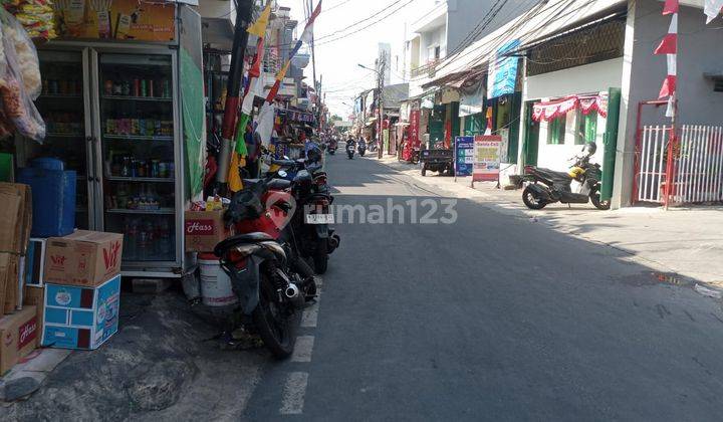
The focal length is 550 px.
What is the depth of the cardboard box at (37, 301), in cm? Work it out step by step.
Endpoints: (41, 286), (39, 335)
True size: about 32.6 cm
Size in the image = sqrt((41 - 39)^2 + (335 - 286)^2) = 49 px
Distance from the camera = focal length * true size / size in the image = 550 * 32.6 / 49 = 365.9 cm
